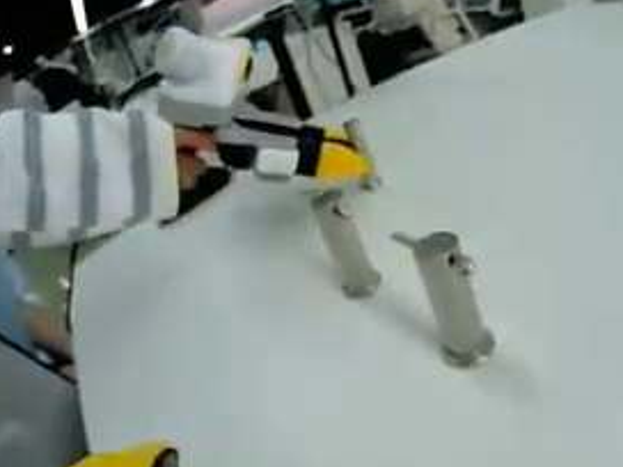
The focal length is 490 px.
Point (527,234) is at a depth of 27.9 cm.
A string stretched from point (452,417) to point (431,1) would measure 236.0 cm.
Along the camera's viewing axis, point (358,426) is 21.0 cm out.
In terms of distance to the camera, between point (443,117) and point (452,417) the larger belongs to point (443,117).
Out of point (617,401) and point (553,133), closest to the camera is point (617,401).
